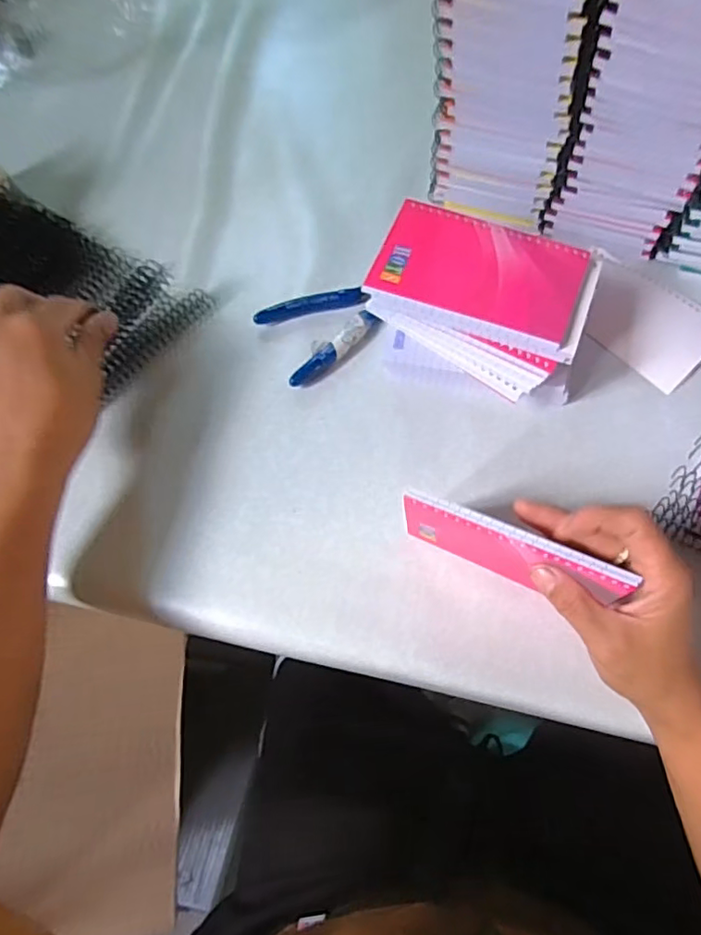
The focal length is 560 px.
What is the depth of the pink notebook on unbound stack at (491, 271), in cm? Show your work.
Opposite edges: (377, 251), (580, 309)
Real size ~ 13.7 cm
Size in pixels = sqrt((580 - 377)**2 + (309 - 251)**2) = 211 px
Distance from the camera = focal length * real size / size in pixels = 560 * 13.7 / 211 = 36.4 cm
